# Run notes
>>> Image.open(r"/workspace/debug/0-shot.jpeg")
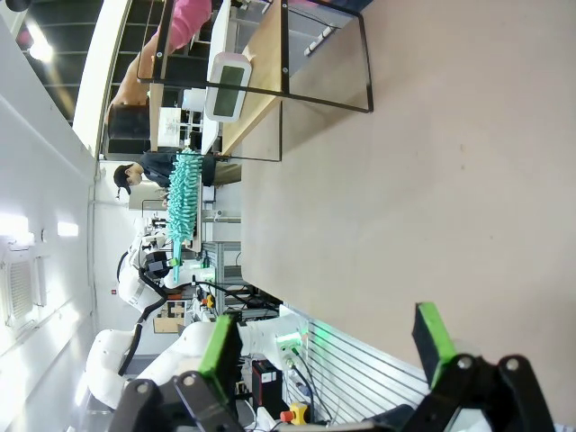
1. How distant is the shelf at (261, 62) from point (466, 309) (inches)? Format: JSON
{"answer_in": 19.4}
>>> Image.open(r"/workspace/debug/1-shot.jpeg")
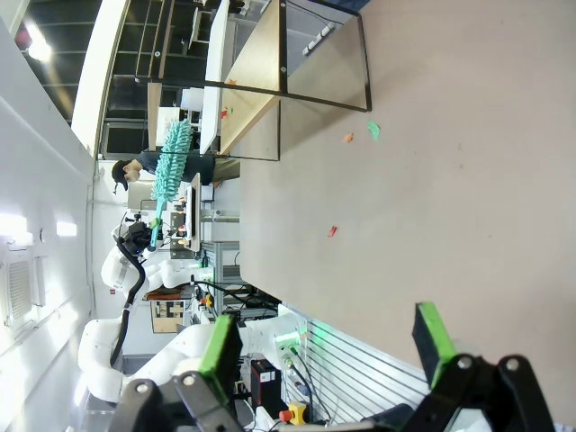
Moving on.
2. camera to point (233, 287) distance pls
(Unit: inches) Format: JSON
{"answer_in": 111.0}
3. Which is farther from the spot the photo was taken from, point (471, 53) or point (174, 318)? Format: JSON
{"answer": "point (174, 318)"}
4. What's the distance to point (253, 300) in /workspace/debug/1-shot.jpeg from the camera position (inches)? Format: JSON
{"answer_in": 110.1}
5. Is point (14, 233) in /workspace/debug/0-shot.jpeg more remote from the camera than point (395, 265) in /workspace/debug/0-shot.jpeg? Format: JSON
{"answer": true}
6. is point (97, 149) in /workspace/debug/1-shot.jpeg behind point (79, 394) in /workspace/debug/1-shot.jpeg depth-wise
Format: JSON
{"answer": true}
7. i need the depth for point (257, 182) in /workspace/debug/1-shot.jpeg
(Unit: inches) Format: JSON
{"answer_in": 40.5}
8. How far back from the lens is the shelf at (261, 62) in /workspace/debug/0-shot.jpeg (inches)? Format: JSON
{"answer_in": 20.2}
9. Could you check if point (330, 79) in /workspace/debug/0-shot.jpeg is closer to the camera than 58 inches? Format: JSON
{"answer": true}
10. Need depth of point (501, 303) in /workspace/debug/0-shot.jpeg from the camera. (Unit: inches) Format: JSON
{"answer_in": 11.1}
